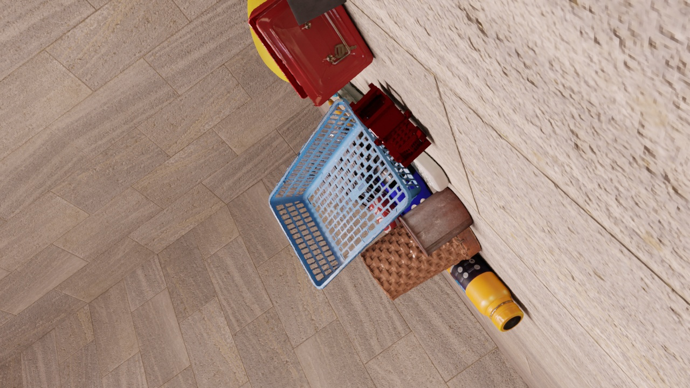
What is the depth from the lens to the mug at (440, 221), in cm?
92.7
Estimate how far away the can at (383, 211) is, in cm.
113.6
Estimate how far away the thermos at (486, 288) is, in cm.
107.1
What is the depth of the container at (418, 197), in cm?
114.2
